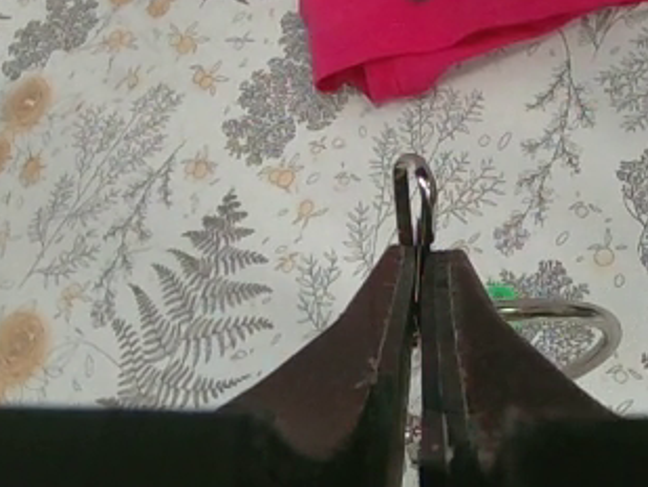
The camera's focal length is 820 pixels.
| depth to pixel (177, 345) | 475mm |
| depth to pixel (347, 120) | 469mm |
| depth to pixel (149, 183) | 518mm |
